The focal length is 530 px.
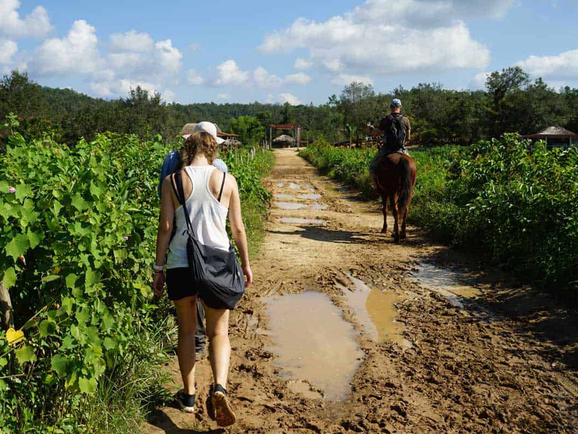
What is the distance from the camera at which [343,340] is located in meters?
5.19

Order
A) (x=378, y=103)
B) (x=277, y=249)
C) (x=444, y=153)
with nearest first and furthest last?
(x=277, y=249)
(x=444, y=153)
(x=378, y=103)

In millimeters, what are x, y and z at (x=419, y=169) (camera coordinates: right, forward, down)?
(4215, 17314, -1532)

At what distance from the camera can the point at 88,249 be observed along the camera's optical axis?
282cm

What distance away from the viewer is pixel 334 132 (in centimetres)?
7399

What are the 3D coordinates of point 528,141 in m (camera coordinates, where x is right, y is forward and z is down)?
(3.91, 8.80, -1.23)

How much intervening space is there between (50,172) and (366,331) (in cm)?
342

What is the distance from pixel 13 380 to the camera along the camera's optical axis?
8.98 feet

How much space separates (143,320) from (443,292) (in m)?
3.95

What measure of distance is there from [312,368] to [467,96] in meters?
67.0

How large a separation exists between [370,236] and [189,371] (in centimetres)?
699

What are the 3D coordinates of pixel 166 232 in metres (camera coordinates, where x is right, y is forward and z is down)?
(-0.76, 3.29, 0.10)

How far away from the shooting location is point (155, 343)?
171 inches

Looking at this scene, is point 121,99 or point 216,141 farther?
point 121,99

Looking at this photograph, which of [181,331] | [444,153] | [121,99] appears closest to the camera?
[181,331]

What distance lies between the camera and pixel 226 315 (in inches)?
135

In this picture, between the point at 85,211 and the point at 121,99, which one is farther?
the point at 121,99

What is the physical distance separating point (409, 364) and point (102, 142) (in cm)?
362

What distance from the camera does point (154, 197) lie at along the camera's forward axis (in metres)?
5.18

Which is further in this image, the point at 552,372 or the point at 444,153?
the point at 444,153

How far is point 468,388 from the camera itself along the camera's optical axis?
415 centimetres

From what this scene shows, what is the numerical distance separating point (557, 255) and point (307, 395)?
12.4ft

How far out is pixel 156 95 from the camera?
159 feet
